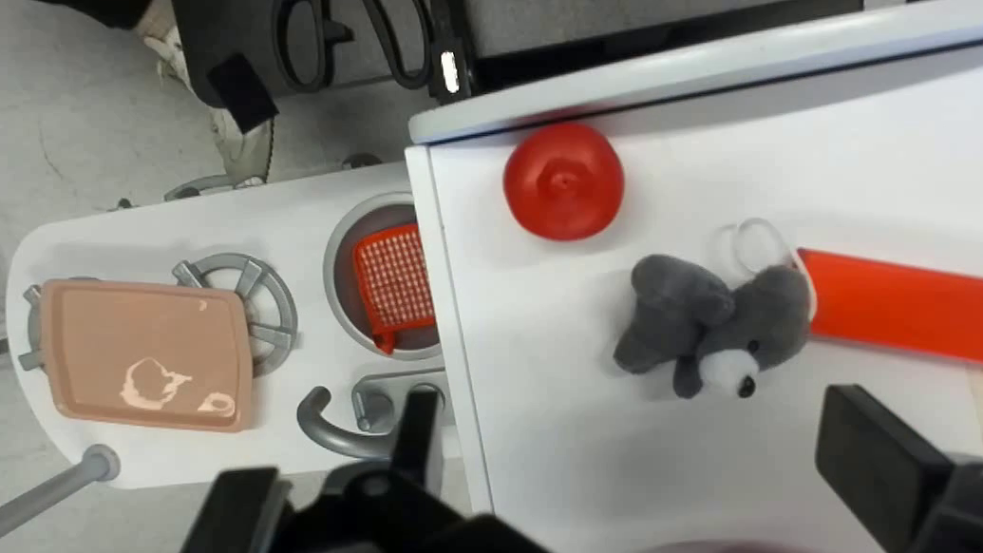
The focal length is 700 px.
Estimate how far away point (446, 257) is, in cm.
27.9
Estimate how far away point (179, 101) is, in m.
1.121
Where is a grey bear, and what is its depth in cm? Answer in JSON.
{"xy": [760, 313], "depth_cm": 22.8}
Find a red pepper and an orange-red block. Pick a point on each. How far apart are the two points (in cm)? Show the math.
Red pepper: pixel (563, 181), depth ~ 22.1 cm
Orange-red block: pixel (946, 308), depth ~ 24.0 cm
Difference in the image plane ~ 13.9 cm
Depth difference = 24.0 - 22.1 = 1.9 cm
Total distance = sqrt(difference in the image plane**2 + depth difference**2) = sqrt(13.9**2 + 1.9**2) = 14.0 cm
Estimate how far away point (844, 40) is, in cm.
19.3
